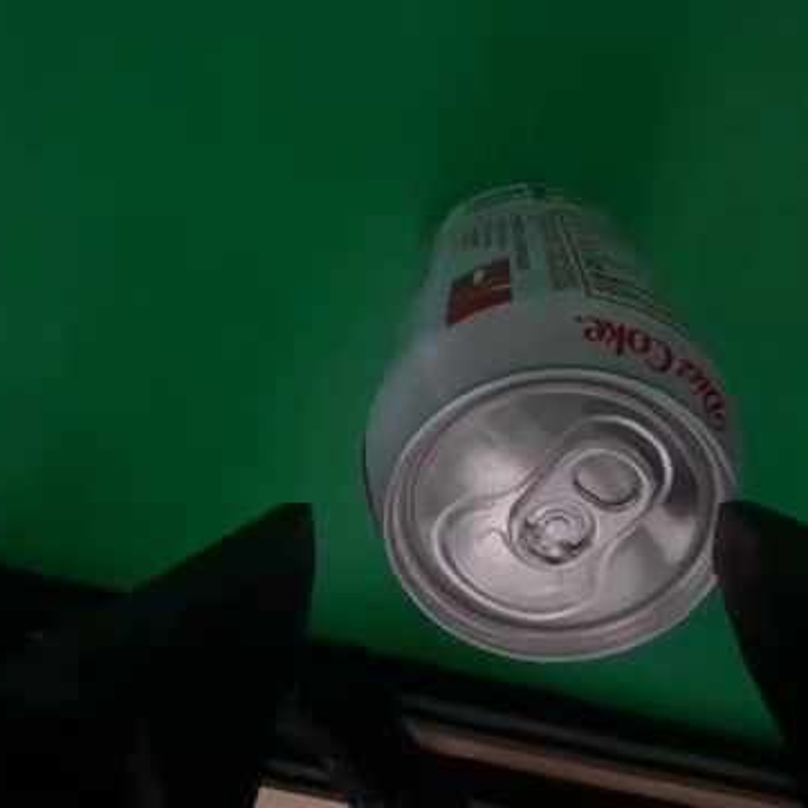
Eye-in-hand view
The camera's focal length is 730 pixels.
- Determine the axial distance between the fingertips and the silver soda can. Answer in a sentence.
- Looking down the gripper's axis, the fingertips are behind the silver soda can by 0.4 in.
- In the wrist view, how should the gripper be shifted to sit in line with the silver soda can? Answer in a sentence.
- In the plane normal to the approach direction, the tool must move to align with the silver soda can by 0.2 in right and 0.1 in up.
